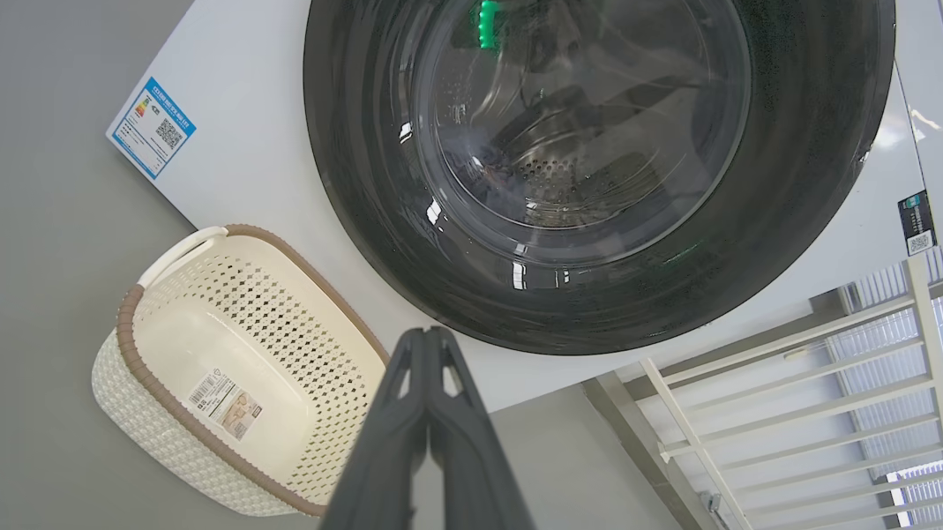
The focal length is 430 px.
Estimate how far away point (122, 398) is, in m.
0.35
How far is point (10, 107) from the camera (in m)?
0.45
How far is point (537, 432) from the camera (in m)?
1.05
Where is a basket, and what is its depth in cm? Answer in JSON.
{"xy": [238, 370], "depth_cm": 52.2}
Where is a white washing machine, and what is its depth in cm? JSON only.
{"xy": [641, 141], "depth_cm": 39.8}
